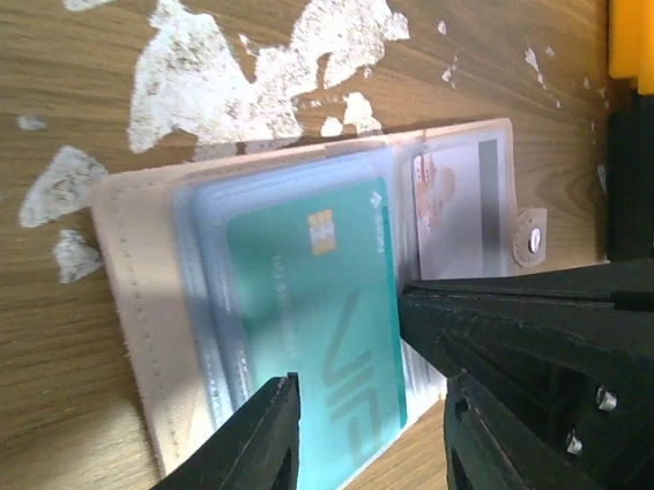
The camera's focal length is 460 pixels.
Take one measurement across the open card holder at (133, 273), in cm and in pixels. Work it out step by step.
Real span ≈ 9.7 cm
Edge pixels: (307, 147), (355, 475)
Apparent span = √((355 - 307)² + (475 - 147)²) = 331 px
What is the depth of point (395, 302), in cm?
14.0
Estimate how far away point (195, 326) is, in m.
0.101
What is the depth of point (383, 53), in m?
0.140
